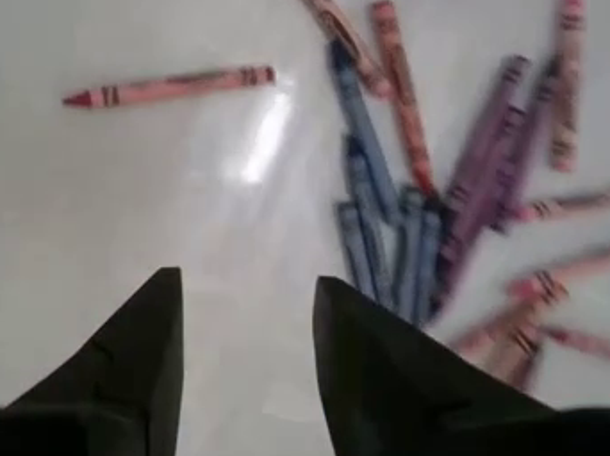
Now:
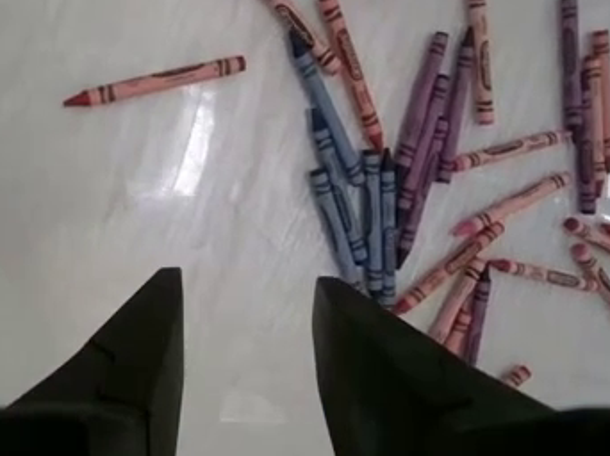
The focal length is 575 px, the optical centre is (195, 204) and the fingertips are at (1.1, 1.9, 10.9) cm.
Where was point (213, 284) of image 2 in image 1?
[222, 311]
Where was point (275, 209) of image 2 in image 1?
[294, 241]
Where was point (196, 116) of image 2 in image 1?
[212, 130]
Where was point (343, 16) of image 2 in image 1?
[399, 30]
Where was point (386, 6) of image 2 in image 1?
[455, 20]
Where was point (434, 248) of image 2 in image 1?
[478, 306]
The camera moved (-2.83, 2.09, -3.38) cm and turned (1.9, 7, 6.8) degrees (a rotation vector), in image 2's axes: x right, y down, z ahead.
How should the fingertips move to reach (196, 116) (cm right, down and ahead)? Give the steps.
Same point in image 1: (212, 130)
Lens distortion: small
Corrected for the turn = (212, 130) rotated by (-1.9, -7, -6.8) degrees = (134, 152)
Shift in x = 134 - 196 = -62 px
Pixels from centre = 134 - 195 = -61 px
Depth = (focal length · move right - pixels from centre · move ahead) / shift = (575 · (-2.83) - (-61) · (-3.38)) / (-62) = (-1627.25 - 206.18) / (-62) = -1833.43 / (-62) = 29.6 cm
Right of the camera = (x - centre x) · depth / focal length = (196 - 195) · 29.6 / 575 = 0.1 cm
Down from the camera = (y - centre y) · depth / focal length = (116 - 204) · 29.6 / 575 = -4.5 cm
Offset = (right, down, depth) - fingertips = (0.1, -4.5, 29.6) - (1.1, 1.9, 10.9) = (-1.0, -6.4, 18.7) cm
Between the fingers? no
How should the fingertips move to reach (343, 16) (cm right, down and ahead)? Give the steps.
Same point in image 1: (399, 30)
Lens distortion: small
Corrected for the turn = (399, 30) rotated by (-1.9, -7, -6.8) degrees = (302, 38)
Shift in x = 302 - 343 = -41 px
Pixels from centre = 302 - 195 = 107 px
Depth = (focal length · move right - pixels from centre · move ahead) / shift = (575 · (-2.83) - 107 · (-3.38)) / (-41) = (-1627.25 - (-361.66)) / (-41) = -1265.59 / (-41) = 30.9 cm
Right of the camera = (x - centre x) · depth / focal length = (343 - 195) · 30.9 / 575 = 8.0 cm
Down from the camera = (y - centre y) · depth / focal length = (16 - 204) · 30.9 / 575 = -10.1 cm
Offset = (right, down, depth) - fingertips = (8.0, -10.1, 30.9) - (1.1, 1.9, 10.9) = (6.9, -12.0, 20.0) cm
Between the fingers? no
